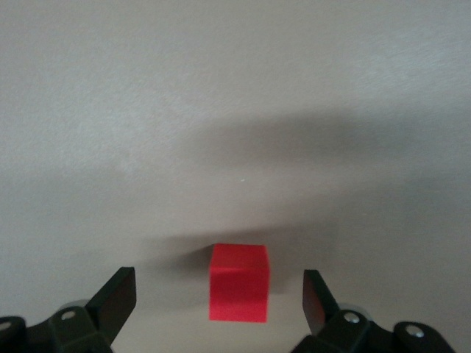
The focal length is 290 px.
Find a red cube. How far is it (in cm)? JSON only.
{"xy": [239, 283], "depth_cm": 15.7}
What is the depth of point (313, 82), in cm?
17.3
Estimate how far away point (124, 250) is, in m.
0.19
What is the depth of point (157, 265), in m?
0.20
